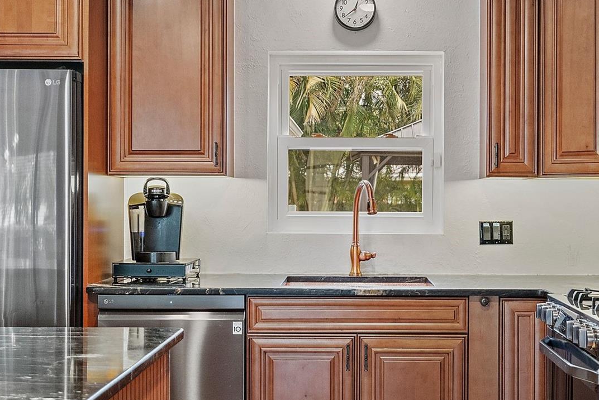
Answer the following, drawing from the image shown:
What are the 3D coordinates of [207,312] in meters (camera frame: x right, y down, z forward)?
(-0.37, 0.45, 2.86)

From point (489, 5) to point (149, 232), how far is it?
180 cm

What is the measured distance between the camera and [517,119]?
120 inches

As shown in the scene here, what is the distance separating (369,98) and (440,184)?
56 centimetres

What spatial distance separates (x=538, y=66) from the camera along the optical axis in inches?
119

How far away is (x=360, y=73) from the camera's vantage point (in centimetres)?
349

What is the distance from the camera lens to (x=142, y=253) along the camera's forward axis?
3108 mm

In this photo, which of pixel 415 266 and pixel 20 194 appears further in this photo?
pixel 415 266

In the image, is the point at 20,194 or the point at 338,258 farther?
the point at 338,258

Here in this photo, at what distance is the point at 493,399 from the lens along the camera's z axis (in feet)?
9.21

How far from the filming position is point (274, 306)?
2.85m

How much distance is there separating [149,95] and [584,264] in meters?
2.19

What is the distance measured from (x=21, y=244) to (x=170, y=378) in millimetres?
783

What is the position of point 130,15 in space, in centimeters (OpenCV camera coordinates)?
(-74, -81, 316)

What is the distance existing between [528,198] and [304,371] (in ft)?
4.59

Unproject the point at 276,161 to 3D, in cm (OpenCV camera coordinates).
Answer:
(-11, -19, 351)

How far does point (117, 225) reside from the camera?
3.38 metres

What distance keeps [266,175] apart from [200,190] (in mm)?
329

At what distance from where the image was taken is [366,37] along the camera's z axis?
3.42 metres

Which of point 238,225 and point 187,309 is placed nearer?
point 187,309

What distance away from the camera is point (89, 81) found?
9.71 feet
